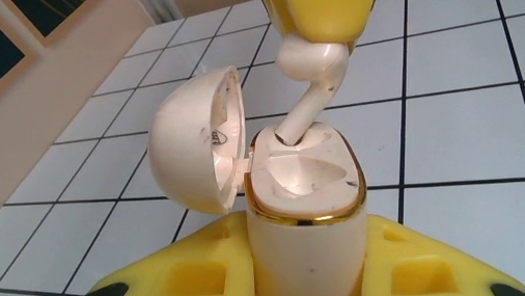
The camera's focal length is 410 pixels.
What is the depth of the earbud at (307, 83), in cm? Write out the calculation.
True size ~ 2.4 cm
Opposite edges: (296, 142), (315, 43)
Size in pixels = sqrt((315 - 296)**2 + (142 - 43)**2) = 101 px
Depth = focal length * true size / size in pixels = 410 * 2.4 / 101 = 9.7 cm
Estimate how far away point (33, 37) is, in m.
0.586
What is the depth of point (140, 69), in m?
0.664
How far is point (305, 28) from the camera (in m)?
0.097
